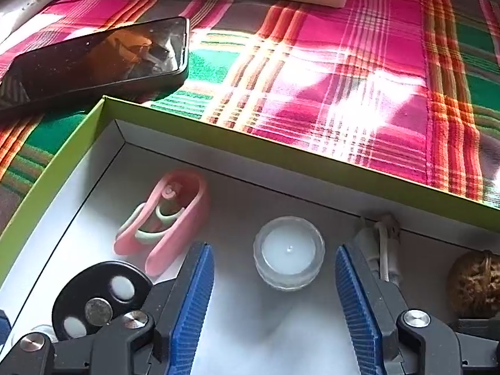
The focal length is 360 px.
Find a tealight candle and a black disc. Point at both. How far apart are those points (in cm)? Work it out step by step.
Tealight candle: pixel (289, 252), depth ≈ 13.0 cm
Black disc: pixel (102, 298), depth ≈ 11.4 cm
Difference across the image ≈ 7.1 cm
Depth difference = 13.0 − 11.4 = 1.6 cm
Distance = √(difference across the image² + depth difference²) = √(7.1² + 1.6²) = 7.3 cm
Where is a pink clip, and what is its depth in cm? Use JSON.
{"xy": [165, 220], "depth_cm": 14.2}
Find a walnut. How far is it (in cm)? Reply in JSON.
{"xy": [480, 283], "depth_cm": 11.4}
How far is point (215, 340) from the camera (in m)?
0.126
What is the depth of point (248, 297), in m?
0.137
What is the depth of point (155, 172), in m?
0.172
